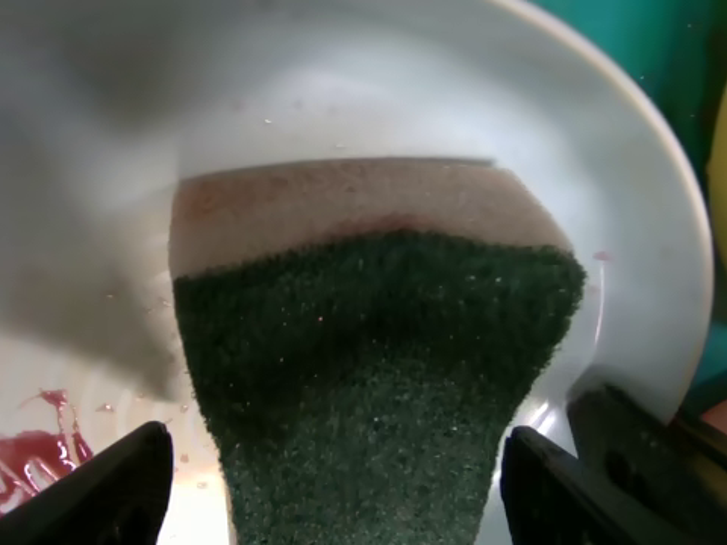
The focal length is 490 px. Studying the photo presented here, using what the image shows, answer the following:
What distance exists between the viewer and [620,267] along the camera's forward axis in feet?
0.344

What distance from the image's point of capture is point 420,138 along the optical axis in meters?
0.083

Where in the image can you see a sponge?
(374, 350)

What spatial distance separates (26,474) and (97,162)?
0.075m

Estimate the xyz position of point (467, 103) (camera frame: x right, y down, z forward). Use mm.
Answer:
(17, -27, 80)

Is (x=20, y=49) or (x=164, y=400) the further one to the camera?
(x=164, y=400)

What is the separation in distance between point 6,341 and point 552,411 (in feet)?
0.415

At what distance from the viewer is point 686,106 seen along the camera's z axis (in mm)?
94

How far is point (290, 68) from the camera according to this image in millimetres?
71

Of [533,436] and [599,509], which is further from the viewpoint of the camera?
[533,436]

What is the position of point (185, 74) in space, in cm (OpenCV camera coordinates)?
(-2.5, -2.8, 6.9)

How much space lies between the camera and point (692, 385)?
15.6 centimetres

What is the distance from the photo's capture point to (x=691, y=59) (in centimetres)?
9.0

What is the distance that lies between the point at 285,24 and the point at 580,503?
0.076m

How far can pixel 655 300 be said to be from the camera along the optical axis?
10.7 centimetres

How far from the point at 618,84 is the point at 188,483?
12.0 centimetres

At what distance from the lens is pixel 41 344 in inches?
3.40
